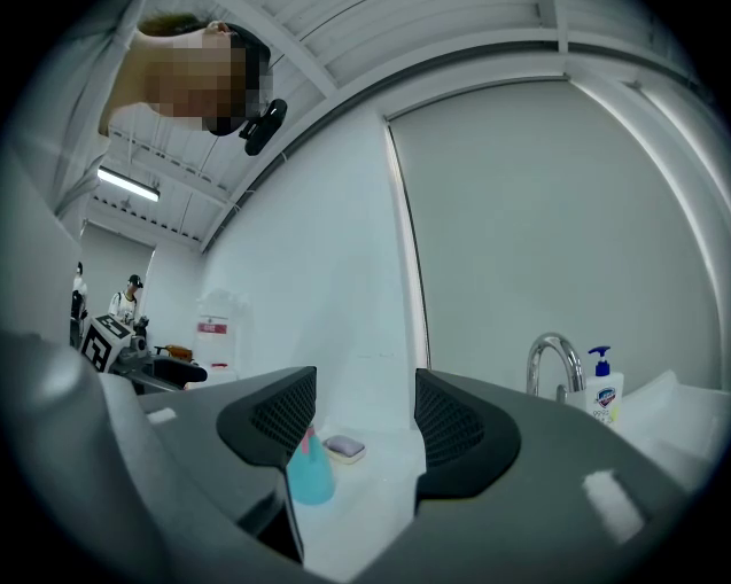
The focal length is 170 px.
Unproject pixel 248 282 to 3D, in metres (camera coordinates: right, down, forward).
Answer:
(-0.786, -0.058, 1.040)

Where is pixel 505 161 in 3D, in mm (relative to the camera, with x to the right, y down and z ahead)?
(587, -545, 496)

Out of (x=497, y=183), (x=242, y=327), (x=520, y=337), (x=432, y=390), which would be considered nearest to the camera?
(x=432, y=390)

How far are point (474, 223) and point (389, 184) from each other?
343 mm

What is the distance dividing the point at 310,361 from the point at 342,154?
1056 millimetres

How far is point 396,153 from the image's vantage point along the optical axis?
811 mm

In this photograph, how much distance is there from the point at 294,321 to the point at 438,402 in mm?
691

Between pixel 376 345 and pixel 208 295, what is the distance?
3.497ft

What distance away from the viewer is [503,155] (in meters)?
0.502

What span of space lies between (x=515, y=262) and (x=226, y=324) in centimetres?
144.3

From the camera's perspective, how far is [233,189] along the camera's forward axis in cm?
164.8

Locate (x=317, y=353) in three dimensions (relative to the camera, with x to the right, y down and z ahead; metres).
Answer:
(-0.167, 0.216, 0.575)

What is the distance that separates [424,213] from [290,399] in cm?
74.0

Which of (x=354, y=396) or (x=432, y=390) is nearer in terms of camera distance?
(x=432, y=390)

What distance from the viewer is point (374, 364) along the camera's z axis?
457 mm

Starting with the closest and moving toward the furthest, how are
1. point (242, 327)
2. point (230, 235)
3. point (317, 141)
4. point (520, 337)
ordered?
point (520, 337), point (242, 327), point (317, 141), point (230, 235)

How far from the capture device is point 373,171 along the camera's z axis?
25.40 inches

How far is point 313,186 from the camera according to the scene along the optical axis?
878 millimetres

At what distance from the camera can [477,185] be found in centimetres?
54.9

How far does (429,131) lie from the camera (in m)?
0.729

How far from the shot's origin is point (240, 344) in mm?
926

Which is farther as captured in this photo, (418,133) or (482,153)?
(418,133)

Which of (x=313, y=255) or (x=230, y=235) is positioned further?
(x=230, y=235)
